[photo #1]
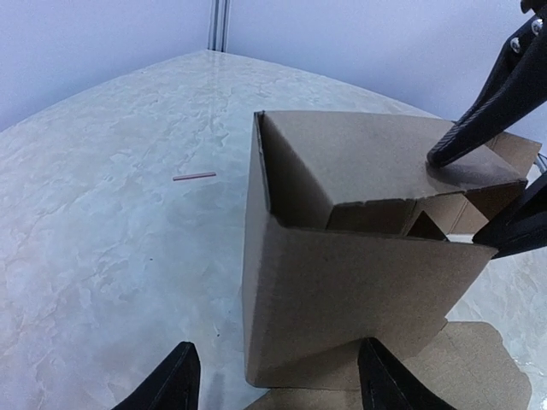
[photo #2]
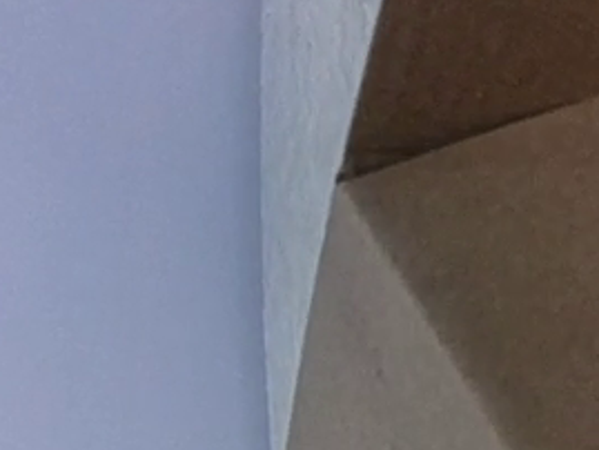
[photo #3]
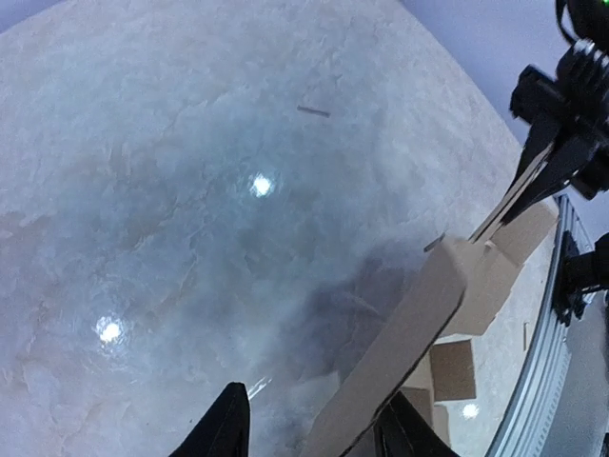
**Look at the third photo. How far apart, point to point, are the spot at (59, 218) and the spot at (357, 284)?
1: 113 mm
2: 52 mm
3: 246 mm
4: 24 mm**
3

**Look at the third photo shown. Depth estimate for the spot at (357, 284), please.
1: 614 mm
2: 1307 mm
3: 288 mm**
3

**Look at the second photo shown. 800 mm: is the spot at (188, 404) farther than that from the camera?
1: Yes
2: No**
2

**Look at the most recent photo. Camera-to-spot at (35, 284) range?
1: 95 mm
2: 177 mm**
2

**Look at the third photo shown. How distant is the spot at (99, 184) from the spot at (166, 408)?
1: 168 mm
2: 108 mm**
1

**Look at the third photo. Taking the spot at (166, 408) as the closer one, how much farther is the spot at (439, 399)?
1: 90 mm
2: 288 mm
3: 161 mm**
1

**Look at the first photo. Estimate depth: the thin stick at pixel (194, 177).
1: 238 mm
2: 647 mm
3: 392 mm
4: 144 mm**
1

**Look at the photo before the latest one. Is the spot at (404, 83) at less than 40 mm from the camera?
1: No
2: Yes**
1

